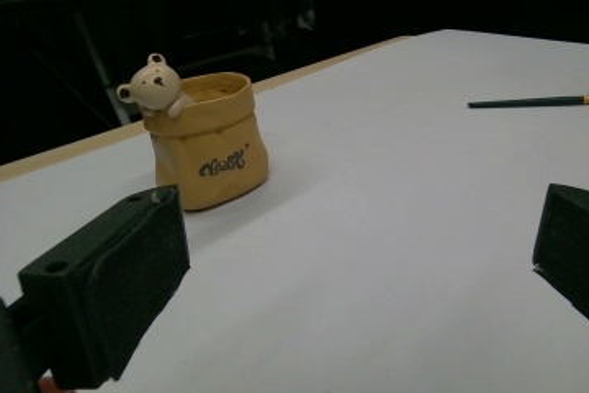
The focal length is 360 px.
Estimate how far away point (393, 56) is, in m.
0.539
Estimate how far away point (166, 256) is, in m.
0.076
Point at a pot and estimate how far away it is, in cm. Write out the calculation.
Location: (206, 140)
Edges: (153, 144), (253, 99)
Span in the image = sqrt((253 - 153)**2 + (144 - 99)**2) = 110 px
Real span ~ 7.3 cm
Depth = focal length * real span / span in the image = 360 * 7.3 / 110 = 23.9 cm
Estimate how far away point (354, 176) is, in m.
0.282
